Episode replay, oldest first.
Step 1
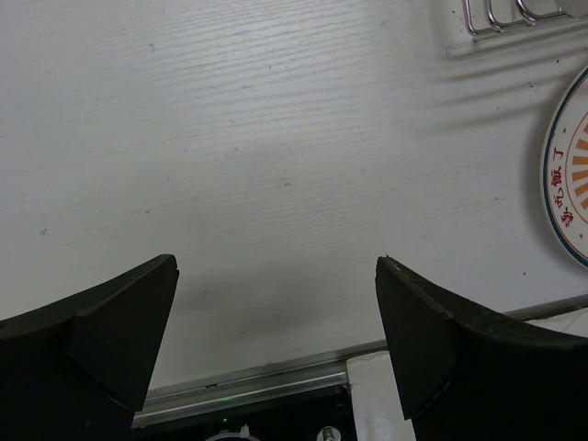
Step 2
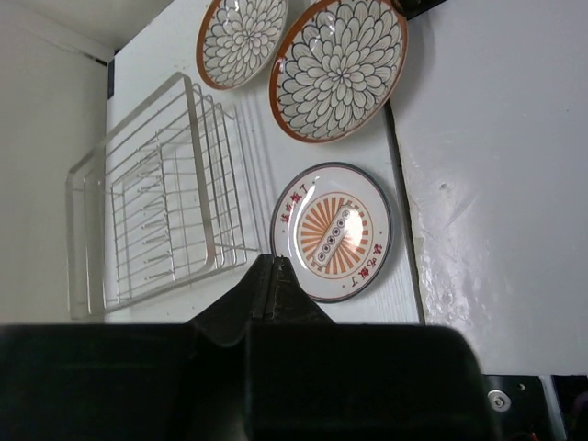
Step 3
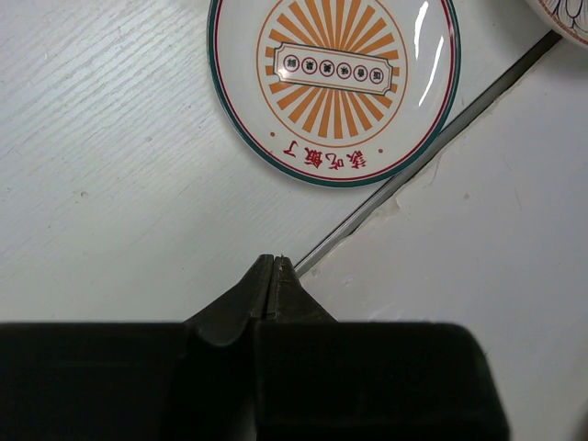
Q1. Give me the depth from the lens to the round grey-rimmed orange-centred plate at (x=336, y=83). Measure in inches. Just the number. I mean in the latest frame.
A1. 9.9

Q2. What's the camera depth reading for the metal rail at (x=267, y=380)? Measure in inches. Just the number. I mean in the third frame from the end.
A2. 10.9

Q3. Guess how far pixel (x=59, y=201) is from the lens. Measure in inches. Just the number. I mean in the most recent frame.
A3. 8.8

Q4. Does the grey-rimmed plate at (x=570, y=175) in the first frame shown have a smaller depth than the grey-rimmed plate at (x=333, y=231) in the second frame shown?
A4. yes

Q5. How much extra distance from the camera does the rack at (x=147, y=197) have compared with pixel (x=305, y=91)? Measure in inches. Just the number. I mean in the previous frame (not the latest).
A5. 8.9

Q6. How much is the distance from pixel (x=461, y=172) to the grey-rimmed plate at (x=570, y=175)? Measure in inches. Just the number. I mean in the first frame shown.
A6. 3.2

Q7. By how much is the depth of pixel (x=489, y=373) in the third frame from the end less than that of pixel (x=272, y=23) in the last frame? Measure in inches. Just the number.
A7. 6.8

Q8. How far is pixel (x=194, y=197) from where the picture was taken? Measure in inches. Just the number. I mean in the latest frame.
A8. 9.6

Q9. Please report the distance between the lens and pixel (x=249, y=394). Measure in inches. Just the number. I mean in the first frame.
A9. 10.9

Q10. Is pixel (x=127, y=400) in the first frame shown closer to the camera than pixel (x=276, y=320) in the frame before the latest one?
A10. no

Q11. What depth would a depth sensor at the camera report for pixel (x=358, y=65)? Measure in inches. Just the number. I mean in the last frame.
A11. 10.0

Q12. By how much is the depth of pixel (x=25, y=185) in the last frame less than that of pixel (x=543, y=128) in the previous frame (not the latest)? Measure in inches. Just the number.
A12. 4.7

